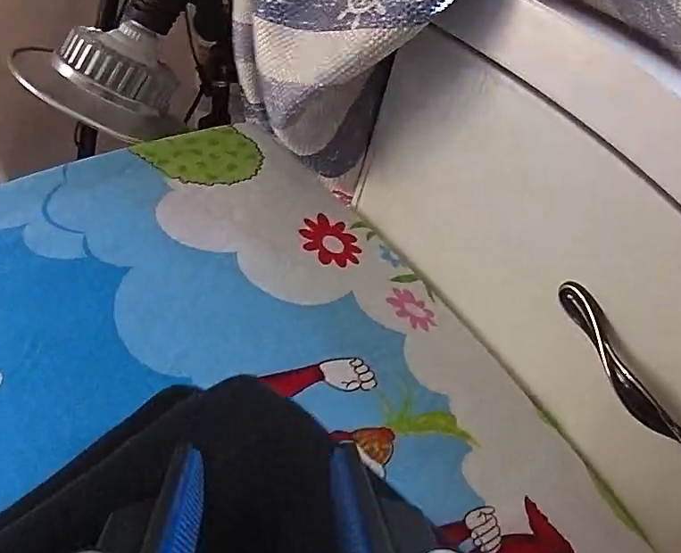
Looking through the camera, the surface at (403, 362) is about 10.9 inches away.
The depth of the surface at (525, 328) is 11.2 inches.
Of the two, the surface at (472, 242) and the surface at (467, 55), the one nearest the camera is the surface at (467, 55).
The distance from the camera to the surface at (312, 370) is 10.2 inches.
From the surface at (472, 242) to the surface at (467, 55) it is 3.9 inches.
